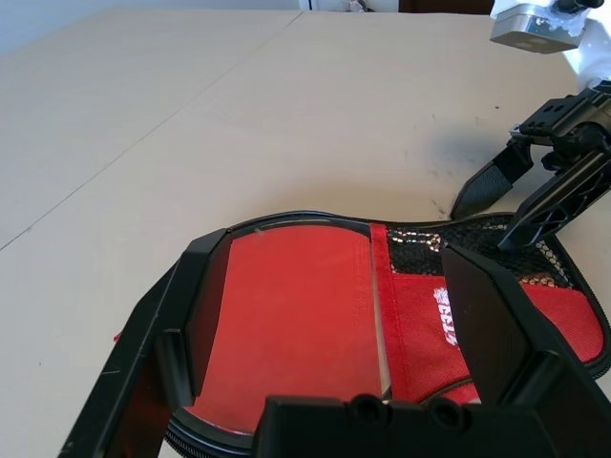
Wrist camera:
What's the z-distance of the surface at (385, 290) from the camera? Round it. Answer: Roughly 0.25 meters from the viewpoint.
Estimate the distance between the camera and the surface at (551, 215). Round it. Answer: Roughly 0.24 meters from the viewpoint.
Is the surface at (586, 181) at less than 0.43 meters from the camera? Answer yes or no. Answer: yes
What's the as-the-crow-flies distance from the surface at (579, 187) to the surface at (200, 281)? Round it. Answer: They're about 0.24 meters apart.
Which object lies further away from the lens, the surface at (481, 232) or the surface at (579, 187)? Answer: The surface at (481, 232) is more distant.
